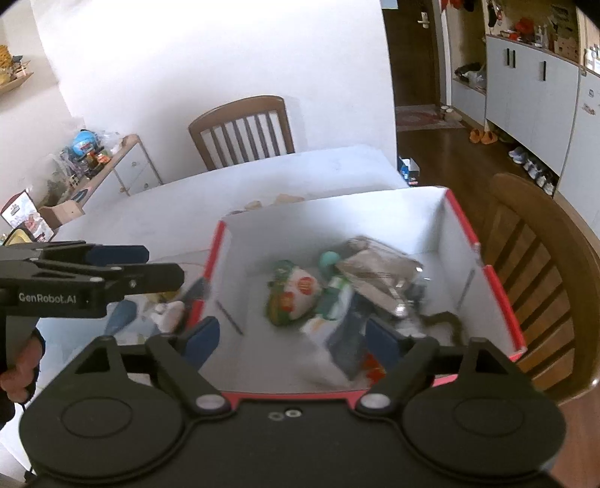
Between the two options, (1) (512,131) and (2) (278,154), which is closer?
(2) (278,154)

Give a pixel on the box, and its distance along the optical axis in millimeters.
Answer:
[250,356], 322 millimeters

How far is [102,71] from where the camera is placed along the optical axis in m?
0.912

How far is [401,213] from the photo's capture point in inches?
12.80

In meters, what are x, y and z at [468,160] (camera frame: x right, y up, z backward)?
(1.371, 0.759, -1.809)

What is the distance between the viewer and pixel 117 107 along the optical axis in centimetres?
108.0

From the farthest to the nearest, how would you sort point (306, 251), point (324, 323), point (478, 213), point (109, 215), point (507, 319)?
point (478, 213), point (109, 215), point (306, 251), point (324, 323), point (507, 319)

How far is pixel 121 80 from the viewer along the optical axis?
0.976 meters

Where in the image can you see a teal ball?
(329, 259)

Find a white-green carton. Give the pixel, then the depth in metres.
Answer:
[330,312], 0.277 metres

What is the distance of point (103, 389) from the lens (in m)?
0.051

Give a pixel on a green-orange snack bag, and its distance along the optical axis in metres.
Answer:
(294, 295), 0.323 metres

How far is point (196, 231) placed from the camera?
53.3cm

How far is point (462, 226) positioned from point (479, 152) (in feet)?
7.469

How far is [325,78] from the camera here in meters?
1.098

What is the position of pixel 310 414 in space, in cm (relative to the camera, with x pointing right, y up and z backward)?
(0.3, -3.4, -5.3)

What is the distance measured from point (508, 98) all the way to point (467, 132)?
67.7cm

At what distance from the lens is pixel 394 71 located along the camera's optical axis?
228.3cm

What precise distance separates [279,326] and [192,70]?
124.6cm

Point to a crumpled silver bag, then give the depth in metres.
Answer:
[379,270], 0.290 metres

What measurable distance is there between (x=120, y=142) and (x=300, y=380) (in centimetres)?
145.0

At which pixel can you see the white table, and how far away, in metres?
(158, 222), 0.597 metres

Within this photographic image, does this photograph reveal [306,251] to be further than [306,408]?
Yes
